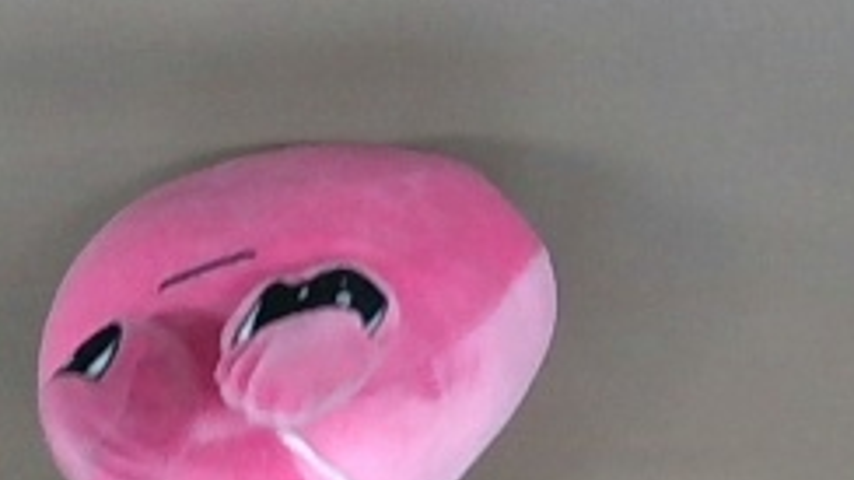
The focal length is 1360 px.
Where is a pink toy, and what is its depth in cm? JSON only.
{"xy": [295, 341], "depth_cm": 38.5}
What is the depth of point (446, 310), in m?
0.448
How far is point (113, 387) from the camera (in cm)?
39.1
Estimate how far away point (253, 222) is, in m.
0.450
